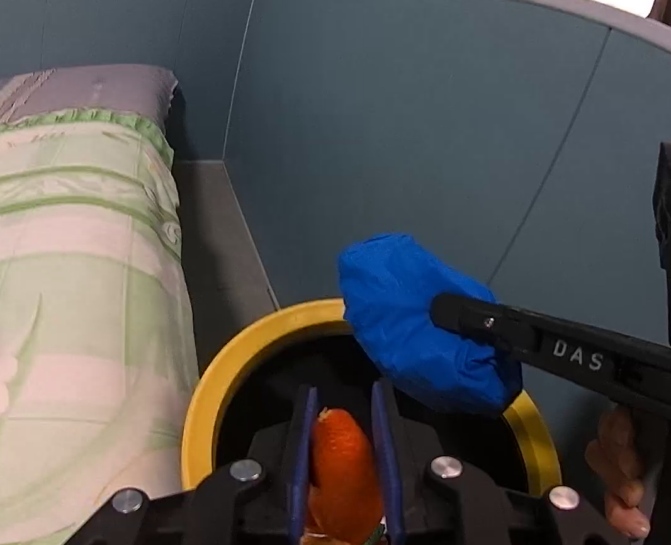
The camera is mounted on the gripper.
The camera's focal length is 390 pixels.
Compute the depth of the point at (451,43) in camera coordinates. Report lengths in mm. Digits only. 428
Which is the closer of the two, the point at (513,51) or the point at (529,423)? point at (529,423)
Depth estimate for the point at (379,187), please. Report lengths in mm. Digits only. 602
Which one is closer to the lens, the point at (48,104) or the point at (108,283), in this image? point at (108,283)
